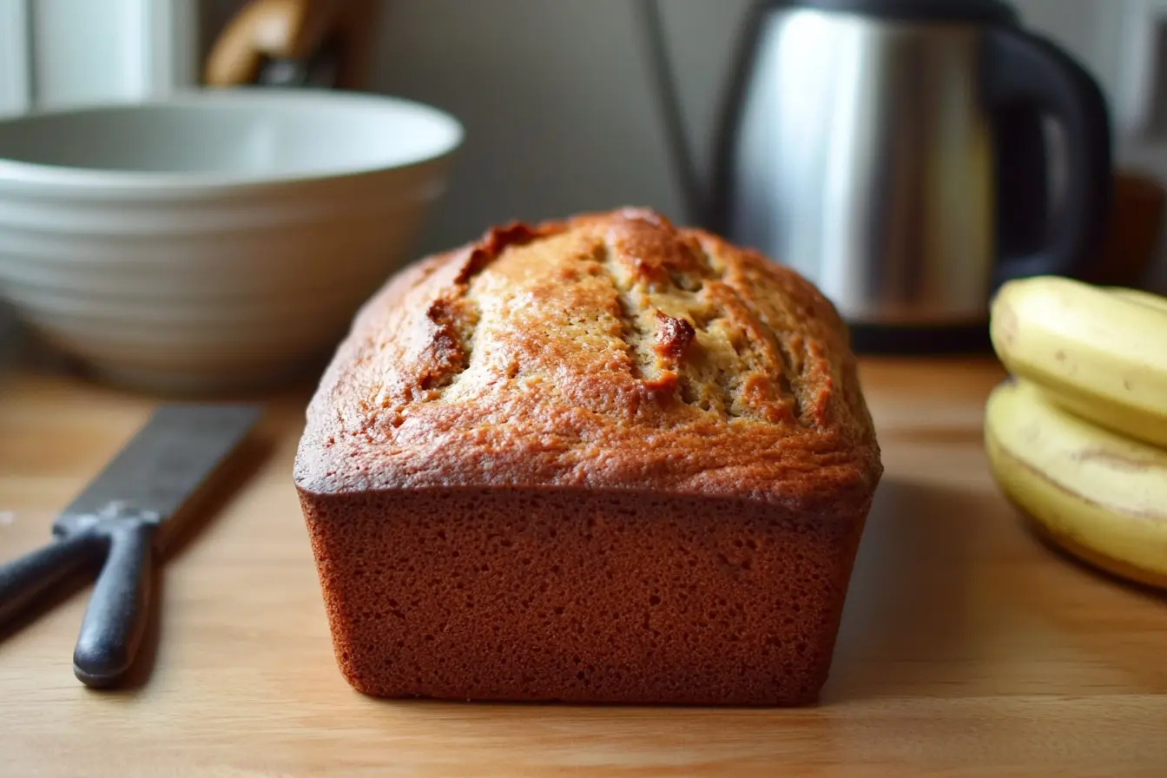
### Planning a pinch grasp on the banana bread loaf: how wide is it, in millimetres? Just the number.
117

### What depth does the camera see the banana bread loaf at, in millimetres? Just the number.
360

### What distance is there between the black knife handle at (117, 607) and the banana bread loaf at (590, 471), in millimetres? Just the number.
108

